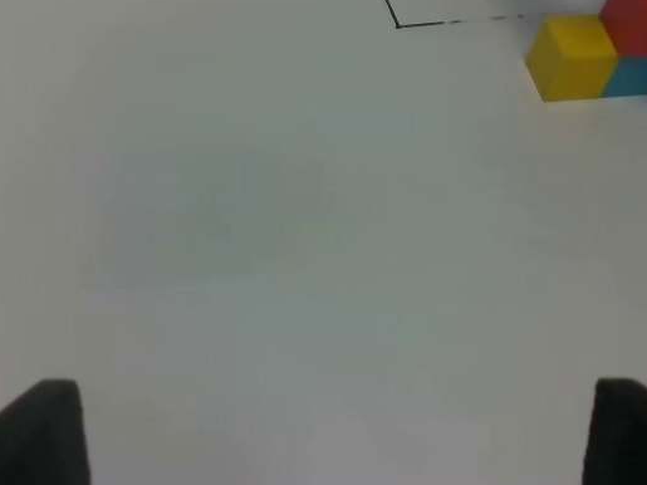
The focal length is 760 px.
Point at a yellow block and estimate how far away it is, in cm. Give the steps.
Location: (572, 62)
Edge pixels: (526, 60), (618, 55)
Size in the image = sqrt((618 - 526)**2 + (60 - 55)**2) = 92 px
True size ~ 5.9 cm
Distance from the camera = focal length * true size / size in the image = 760 * 5.9 / 92 = 48.7 cm
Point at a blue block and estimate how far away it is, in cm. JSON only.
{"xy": [638, 74], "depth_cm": 49.8}
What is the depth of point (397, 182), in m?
0.452
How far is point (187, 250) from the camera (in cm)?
41.5
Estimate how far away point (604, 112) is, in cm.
50.0
